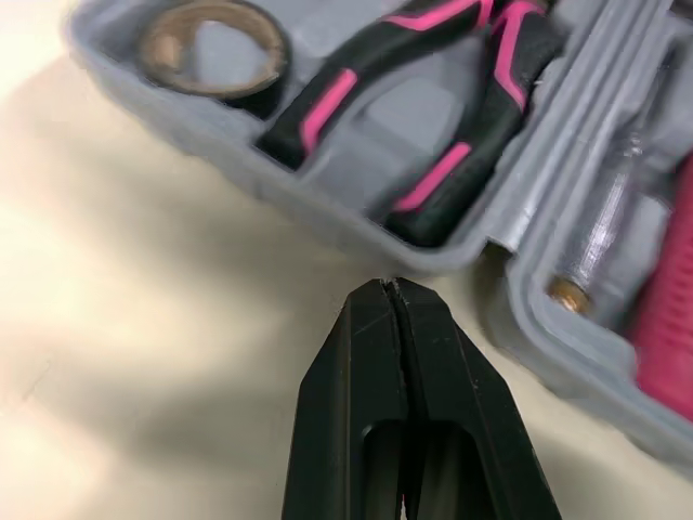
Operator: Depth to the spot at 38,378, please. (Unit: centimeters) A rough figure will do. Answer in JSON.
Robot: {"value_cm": 9}
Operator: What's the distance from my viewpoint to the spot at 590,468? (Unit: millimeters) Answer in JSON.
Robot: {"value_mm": 101}
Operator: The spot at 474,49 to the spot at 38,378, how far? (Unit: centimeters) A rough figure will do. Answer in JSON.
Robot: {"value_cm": 15}
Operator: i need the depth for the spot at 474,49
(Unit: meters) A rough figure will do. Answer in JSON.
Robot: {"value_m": 0.14}
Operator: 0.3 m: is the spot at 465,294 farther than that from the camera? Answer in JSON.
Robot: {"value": false}
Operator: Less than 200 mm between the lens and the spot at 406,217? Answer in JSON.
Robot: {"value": true}
